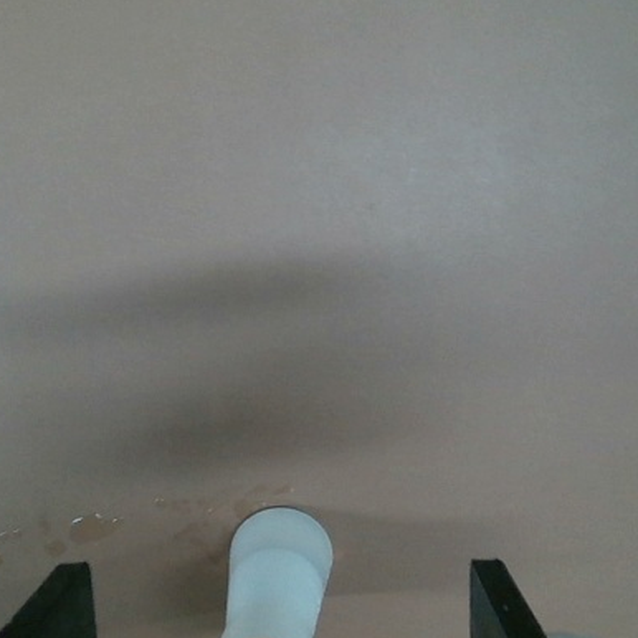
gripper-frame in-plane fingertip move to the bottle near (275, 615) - 1.4 centimetres to the left; 10.6 centimetres down.
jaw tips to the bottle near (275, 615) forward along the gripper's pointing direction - 16.0 centimetres.
